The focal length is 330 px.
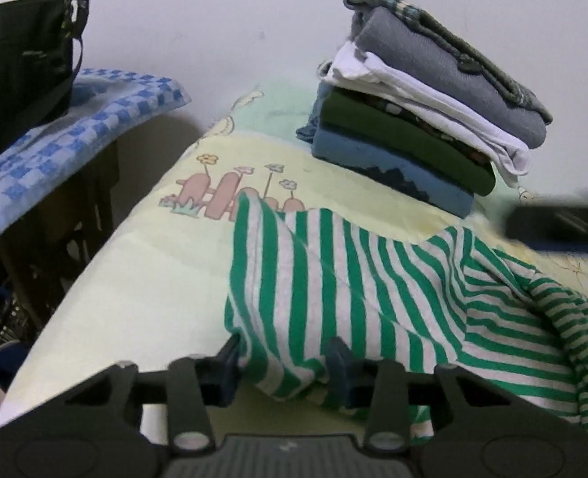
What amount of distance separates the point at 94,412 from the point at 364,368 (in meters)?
0.082

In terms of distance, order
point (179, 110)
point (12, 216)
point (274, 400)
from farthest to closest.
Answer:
point (179, 110), point (12, 216), point (274, 400)

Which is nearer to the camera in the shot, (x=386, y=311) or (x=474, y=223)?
(x=386, y=311)

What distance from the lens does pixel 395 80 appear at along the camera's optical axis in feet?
0.828

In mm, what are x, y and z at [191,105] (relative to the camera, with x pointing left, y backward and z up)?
(189, -567, 251)

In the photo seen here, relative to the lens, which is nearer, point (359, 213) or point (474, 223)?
point (359, 213)

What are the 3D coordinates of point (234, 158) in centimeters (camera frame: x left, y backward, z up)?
(5.4, -29.7, 7.3)

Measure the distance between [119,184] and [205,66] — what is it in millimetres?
318

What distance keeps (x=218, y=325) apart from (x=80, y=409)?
113mm

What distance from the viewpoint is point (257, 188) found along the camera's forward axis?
0.890 feet

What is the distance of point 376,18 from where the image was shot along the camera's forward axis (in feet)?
0.762

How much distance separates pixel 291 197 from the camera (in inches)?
10.90

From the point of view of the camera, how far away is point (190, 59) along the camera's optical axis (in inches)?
20.12

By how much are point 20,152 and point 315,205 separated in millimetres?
301

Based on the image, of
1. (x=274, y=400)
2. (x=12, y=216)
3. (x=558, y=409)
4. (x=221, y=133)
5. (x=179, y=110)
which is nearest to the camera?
(x=274, y=400)

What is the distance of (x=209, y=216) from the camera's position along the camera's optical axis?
23.2 centimetres

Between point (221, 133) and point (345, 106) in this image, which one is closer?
point (345, 106)

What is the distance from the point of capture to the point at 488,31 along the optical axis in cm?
39.4

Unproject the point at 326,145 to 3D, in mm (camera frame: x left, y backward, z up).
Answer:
(-32, -324, 94)

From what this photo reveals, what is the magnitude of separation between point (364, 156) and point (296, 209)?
0.348ft

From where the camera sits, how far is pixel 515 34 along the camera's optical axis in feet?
1.251

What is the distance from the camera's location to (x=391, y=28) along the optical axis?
0.232 metres

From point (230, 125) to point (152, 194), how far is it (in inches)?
5.81
